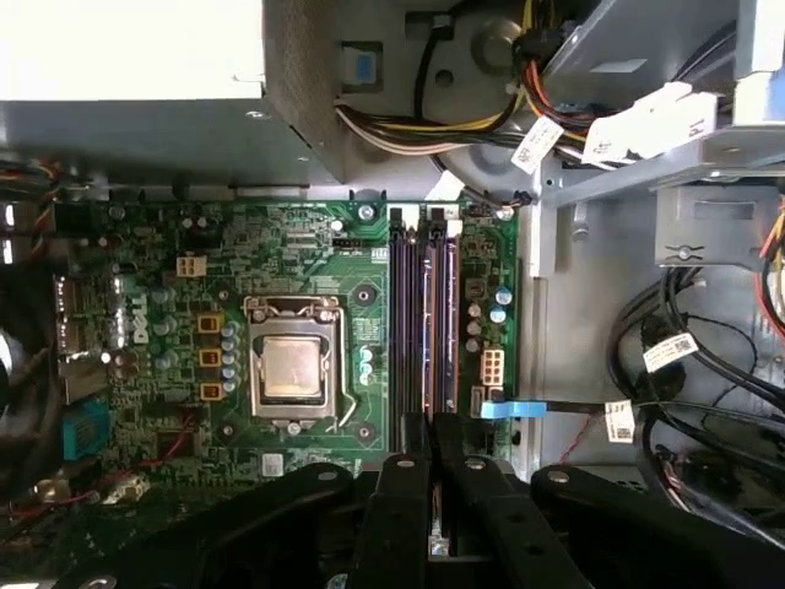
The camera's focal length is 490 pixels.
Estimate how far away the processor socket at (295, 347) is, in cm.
26.7
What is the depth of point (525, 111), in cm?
24.8
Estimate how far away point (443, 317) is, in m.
0.244
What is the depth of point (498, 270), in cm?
25.5
